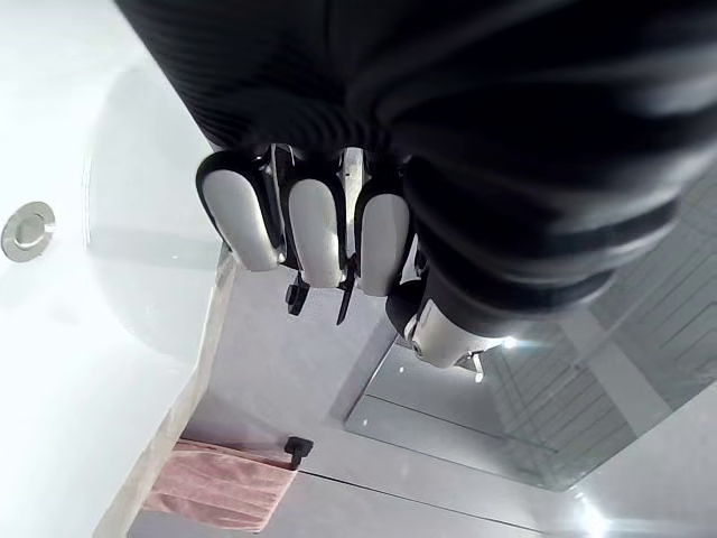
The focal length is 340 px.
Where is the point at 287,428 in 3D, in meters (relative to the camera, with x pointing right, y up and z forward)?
(-0.197, -0.361, 0.820)

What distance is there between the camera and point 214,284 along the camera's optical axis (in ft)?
1.473

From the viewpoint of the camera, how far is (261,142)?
0.085m

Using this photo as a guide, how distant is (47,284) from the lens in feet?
1.077

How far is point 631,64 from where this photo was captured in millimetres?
40

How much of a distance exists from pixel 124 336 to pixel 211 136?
43.8cm

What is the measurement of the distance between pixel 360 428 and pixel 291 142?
2.814 ft

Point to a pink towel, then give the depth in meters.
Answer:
[220, 499], 0.860 meters

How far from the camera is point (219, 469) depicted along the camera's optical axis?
809 mm

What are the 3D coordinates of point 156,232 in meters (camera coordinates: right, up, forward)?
(-0.240, 0.053, 0.383)

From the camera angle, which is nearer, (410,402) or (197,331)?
(197,331)

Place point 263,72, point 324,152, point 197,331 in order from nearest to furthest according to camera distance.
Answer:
point 263,72 → point 324,152 → point 197,331

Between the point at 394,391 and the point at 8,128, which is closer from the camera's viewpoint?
the point at 8,128

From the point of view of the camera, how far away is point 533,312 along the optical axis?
0.065 metres

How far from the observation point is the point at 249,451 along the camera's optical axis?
0.851m

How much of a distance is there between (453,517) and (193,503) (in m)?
0.747

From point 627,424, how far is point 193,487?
1122mm

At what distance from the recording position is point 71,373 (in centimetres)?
35.0
